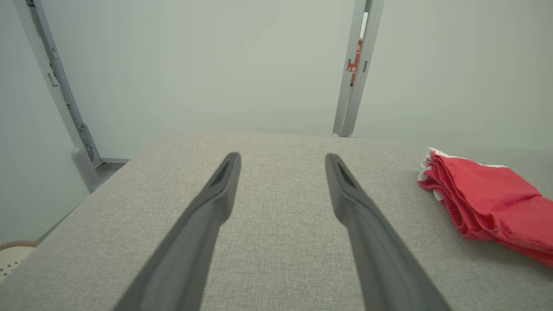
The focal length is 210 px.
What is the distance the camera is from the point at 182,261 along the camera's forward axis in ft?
0.19

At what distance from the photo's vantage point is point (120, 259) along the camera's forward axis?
0.21 m

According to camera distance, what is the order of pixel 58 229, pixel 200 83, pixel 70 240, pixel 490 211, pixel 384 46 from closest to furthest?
pixel 490 211 → pixel 70 240 → pixel 58 229 → pixel 384 46 → pixel 200 83

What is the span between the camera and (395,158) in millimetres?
389

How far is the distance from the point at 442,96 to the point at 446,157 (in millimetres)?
571

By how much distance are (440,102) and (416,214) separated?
0.65 meters

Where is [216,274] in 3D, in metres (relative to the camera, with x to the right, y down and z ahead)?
(-0.058, 0.123, 0.201)

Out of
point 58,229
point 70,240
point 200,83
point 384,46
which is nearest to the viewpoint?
point 70,240

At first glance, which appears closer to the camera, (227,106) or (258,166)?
(258,166)

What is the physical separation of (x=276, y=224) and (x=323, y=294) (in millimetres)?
86

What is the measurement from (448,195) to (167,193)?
379mm

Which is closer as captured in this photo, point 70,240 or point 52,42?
point 70,240

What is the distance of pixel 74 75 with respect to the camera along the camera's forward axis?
0.72 metres

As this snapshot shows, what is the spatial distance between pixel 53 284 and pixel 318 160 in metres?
0.36

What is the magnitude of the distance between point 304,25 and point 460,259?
0.65 metres

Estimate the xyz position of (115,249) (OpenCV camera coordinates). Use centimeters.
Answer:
(-17.6, 11.1, 22.2)

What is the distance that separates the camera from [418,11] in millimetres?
596

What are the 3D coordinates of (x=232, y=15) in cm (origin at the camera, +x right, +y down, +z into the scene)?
(-13.2, -39.6, 62.1)

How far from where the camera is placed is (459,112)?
738 millimetres

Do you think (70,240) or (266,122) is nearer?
(70,240)

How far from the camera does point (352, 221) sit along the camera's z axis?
7.7 cm

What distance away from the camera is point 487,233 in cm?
20.2

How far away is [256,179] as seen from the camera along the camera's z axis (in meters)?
0.32
